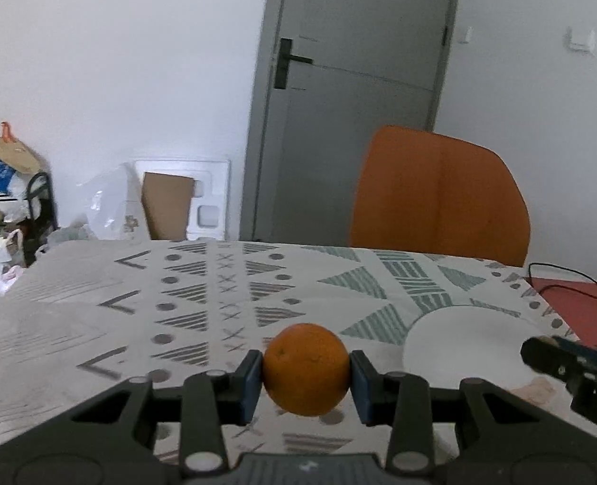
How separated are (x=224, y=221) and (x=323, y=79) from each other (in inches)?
31.67

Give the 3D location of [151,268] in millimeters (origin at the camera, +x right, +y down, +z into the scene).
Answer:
(-168, 27, 380)

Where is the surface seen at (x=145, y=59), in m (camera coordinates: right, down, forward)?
(-0.669, -0.818, 1.303)

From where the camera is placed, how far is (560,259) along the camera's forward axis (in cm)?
86.3

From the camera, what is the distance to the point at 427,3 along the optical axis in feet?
4.373

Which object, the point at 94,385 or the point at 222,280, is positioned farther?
the point at 222,280

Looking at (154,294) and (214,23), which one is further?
(214,23)

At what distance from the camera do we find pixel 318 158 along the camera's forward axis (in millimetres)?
1624

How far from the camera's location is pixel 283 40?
1361 mm

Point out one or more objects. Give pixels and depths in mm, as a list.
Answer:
- grey door (349, 114): 1555 mm
- orange chair (440, 195): 758 mm
- table (74, 299): 309 mm
- white plate (463, 351): 293 mm

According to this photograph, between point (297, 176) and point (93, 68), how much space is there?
111.6 centimetres

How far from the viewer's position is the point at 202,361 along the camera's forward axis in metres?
0.262

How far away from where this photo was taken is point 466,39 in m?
1.301

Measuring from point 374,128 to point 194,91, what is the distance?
2.761 ft

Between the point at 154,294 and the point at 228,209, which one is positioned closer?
the point at 154,294

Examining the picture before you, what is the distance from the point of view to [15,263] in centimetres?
115.3

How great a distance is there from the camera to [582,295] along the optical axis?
483 mm

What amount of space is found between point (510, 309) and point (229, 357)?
0.357m
